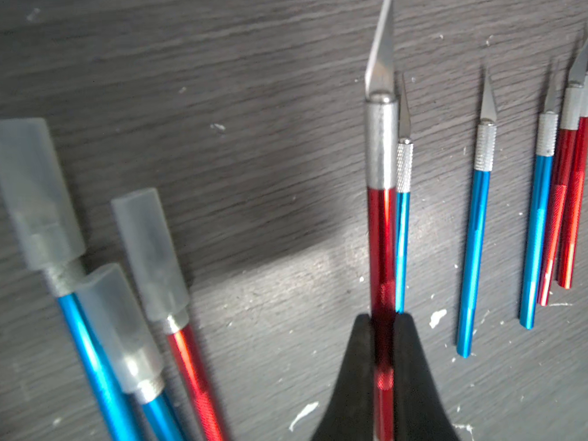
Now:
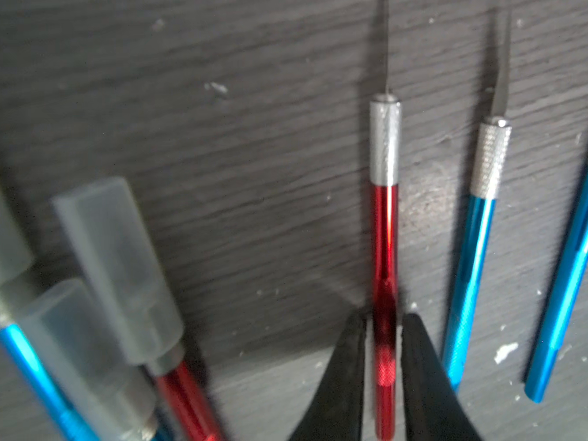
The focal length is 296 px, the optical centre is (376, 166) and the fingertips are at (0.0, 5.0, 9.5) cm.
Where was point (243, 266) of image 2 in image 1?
[233, 251]
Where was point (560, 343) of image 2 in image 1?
[476, 306]
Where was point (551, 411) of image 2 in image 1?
[483, 372]
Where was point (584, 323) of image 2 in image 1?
[495, 291]
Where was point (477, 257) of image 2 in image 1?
[402, 236]
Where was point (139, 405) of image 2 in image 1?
[153, 361]
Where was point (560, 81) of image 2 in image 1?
[446, 113]
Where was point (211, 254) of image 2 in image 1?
[210, 242]
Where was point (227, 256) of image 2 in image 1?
[221, 244]
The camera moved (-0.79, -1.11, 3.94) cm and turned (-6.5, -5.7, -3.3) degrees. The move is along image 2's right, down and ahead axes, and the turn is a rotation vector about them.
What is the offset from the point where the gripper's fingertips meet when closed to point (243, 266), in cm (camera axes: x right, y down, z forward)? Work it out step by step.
Same point in image 1: (233, 251)
Lens distortion: small
With the camera's turn undone = (233, 251) rotated by (6.5, 5.7, 3.3) degrees = (267, 206)
Shift in y = 206 - 266 = -60 px
Pixels from centre = 206 - 166 = 40 px
Depth = (focal length · move down - pixels from centre · move ahead) / shift = (296 · (-1.11) - 40 · 3.94) / (-60) = (-328.56 - 157.6) / (-60) = -486.16 / (-60) = 8.1 cm
Right of the camera ≈ -3.7 cm
Down from the camera ≈ 2.6 cm
From the fingertips = (right, down, depth) - fingertips = (-3.7, 2.6, 8.1) - (0.0, 5.0, 9.5) = (-3.7, -2.4, -1.4) cm
Between the fingers? no
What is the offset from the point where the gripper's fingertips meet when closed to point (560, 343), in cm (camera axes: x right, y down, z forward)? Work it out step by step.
Same point in image 1: (476, 306)
Lens distortion: small
With the camera's turn undone = (476, 306) rotated by (6.5, 5.7, 3.3) degrees = (497, 277)
Shift in y = 277 - 343 = -66 px
Pixels from centre = 277 - 166 = 111 px
Depth = (focal length · move down - pixels from centre · move ahead) / shift = (296 · (-1.11) - 111 · 3.94) / (-66) = (-328.56 - 437.34) / (-66) = -765.9 / (-66) = 11.6 cm
Right of the camera ≈ 7.2 cm
Down from the camera ≈ 6.5 cm
From the fingertips = (right, down, depth) - fingertips = (7.2, 6.5, 11.6) - (0.0, 5.0, 9.5) = (7.2, 1.5, 2.1) cm
Between the fingers? no
